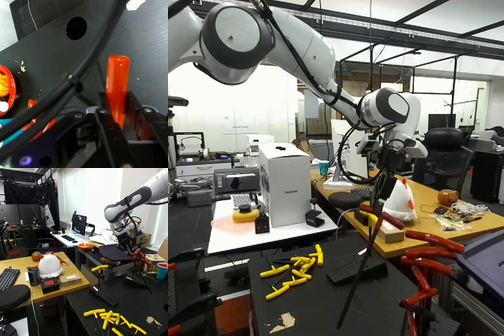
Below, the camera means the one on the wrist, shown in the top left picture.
[request] Need depth of pixel (45, 46) from the camera.
[reply] 0.567 m.
[request] the depth at pixel (104, 149)?
[reply] 0.088 m.
[request] Given 0.2 m, is pixel (70, 116) nearer the camera than that? (Y/N)
[reply] Y.
[request] Find the real distance, not the image one, between the handle at (117, 76) and pixel (128, 36).
[reply] 0.331 m.
[request] nearer the camera? pixel (164, 125) or the handle at (117, 76)
[reply] Pixel (164, 125).
